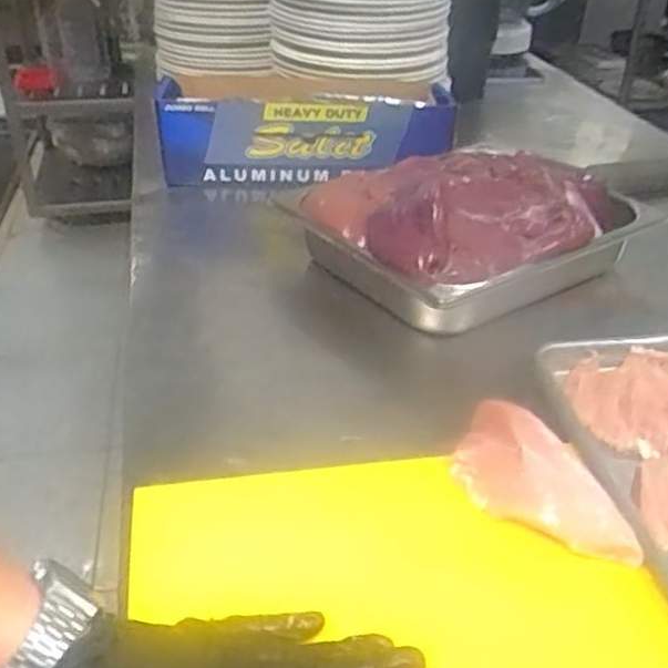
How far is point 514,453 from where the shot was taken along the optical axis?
50.9 cm

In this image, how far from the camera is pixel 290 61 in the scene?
112.7 cm

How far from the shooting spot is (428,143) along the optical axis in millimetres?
966

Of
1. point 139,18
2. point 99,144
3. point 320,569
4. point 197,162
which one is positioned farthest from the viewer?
point 99,144

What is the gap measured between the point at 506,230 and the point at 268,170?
14.18 inches

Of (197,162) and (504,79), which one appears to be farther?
(504,79)

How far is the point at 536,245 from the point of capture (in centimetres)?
71.1

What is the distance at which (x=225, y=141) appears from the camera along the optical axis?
0.947m

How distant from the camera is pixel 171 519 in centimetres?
52.0

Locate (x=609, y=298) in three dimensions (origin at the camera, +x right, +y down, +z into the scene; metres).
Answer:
(0.285, -0.037, 0.801)

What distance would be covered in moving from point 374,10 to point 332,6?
58mm

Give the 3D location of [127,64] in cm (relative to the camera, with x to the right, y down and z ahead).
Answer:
(-72.6, -94.8, 270.6)

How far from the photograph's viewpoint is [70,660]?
0.316 meters

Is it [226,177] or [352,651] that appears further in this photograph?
[226,177]

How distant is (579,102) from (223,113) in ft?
2.819

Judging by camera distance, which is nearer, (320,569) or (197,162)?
(320,569)

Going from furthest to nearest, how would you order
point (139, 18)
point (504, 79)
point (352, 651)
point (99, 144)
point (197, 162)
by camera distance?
point (99, 144)
point (139, 18)
point (504, 79)
point (197, 162)
point (352, 651)

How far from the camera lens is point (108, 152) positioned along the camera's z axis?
274.9 centimetres

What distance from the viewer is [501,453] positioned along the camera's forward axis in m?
0.513

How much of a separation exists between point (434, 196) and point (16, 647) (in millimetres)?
547

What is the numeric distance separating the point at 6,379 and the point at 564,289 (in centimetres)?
178.8

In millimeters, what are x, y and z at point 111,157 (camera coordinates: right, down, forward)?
(-800, -633, 2765)

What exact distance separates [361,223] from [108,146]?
87.48 inches
